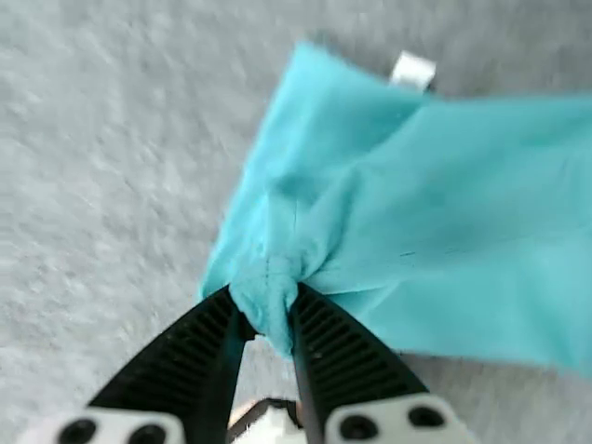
Q1. From this vantage point, how far off is the point at [337, 54]?
A: 15.3 cm
B: 8.6 cm
A1. A: 15.3 cm

Q2. Let me check the distance from the point at [242, 162] to the point at [337, 54].
A: 3.0 cm
B: 5.5 cm
A2. B: 5.5 cm

Q3. How far is the point at [42, 220] from me, looking through this camera?
A: 9.2 cm
B: 18.2 cm
C: 35.9 cm
A3. B: 18.2 cm

Q4. I'd like the distance from the camera to the point at [53, 99].
A: 16.0 cm
B: 11.3 cm
A4. A: 16.0 cm

Q5. The point at [45, 248] and the point at [33, 396]: distance?
A: 4.6 cm
B: 6.8 cm
C: 14.9 cm
D: 10.1 cm
A5. D: 10.1 cm

Q6. Please tell me whether the point at [188, 355] or the point at [242, 162] is farther from the camera.
A: the point at [188, 355]
B: the point at [242, 162]
A6. B: the point at [242, 162]

Q7. Depth to the point at [45, 248], please.
A: 9.2 cm
B: 4.4 cm
C: 18.9 cm
A7. C: 18.9 cm

